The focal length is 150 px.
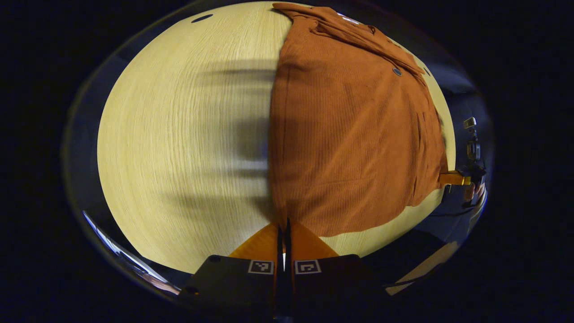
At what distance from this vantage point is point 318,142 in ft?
0.469

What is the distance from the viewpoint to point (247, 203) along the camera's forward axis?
0.143m

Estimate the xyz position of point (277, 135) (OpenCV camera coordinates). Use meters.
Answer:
(-0.008, -0.032, 0.136)

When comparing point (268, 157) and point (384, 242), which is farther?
point (384, 242)

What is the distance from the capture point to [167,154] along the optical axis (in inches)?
4.71

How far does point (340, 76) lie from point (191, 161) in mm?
206

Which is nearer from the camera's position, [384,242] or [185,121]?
[185,121]

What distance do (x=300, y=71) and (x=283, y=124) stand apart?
7.6cm

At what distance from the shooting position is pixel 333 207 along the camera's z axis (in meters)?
0.158

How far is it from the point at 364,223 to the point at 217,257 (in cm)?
20.1

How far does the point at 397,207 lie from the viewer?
19.1 cm

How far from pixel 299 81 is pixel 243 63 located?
7.1 cm

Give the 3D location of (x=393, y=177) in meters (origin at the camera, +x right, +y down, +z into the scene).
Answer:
(0.168, 0.024, 0.177)

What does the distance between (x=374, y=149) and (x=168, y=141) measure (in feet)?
0.815

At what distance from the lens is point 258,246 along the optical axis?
0.088 m

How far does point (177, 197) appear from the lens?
0.127 meters

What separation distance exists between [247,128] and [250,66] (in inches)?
3.37

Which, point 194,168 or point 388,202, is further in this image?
point 388,202

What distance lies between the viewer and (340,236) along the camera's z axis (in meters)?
0.172

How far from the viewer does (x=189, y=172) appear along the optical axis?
5.04 inches

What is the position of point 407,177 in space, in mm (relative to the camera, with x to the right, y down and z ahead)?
(215, 26, 187)
